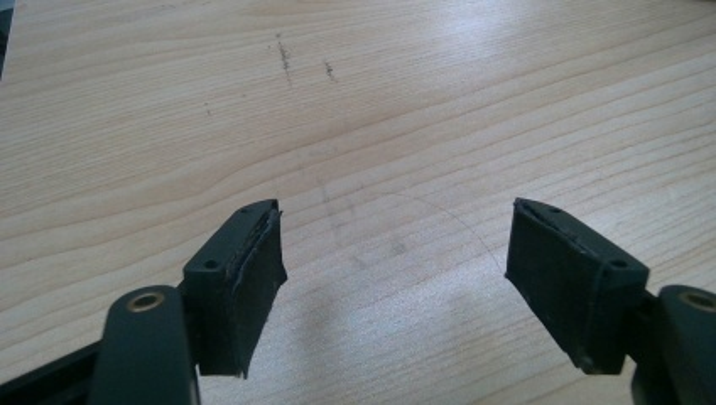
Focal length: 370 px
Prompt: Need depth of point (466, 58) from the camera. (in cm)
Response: 18.8 centimetres

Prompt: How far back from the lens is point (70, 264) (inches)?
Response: 5.8 inches

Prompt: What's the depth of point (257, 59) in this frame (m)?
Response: 0.195 metres

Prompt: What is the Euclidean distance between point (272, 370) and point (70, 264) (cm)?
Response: 9.5 centimetres

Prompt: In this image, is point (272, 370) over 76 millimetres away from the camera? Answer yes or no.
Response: Yes

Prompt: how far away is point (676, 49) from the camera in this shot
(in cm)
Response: 18.2 centimetres

